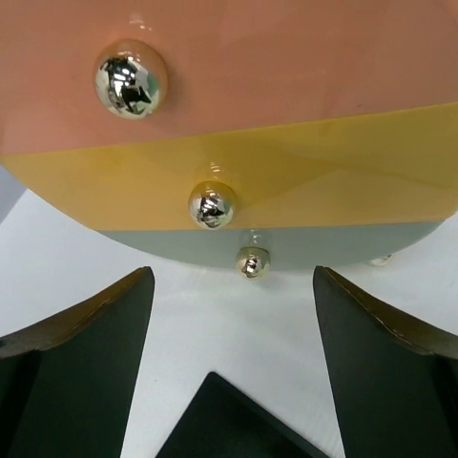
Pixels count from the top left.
Query: Project the fingertip-to-chrome knob at 251,260 vector onto the approach axis: how long is it in centimetres? Roughly is fine. Don't use digits.
Result: Six centimetres.
Query: The chrome knob at 251,260 sits on which side of the fingers, left or right?
Result: Right.
Query: How far must I translate sideways so my jaws align with the metal knob at 131,71 in centimetres? Roughly is fine. Don't use digits.
Result: Left: three centimetres.
Query: How far must I push the gripper forward so the fingertips line up with the metal knob at 131,71 in centimetres? Roughly is fine. Don't use digits.
Result: Three centimetres.
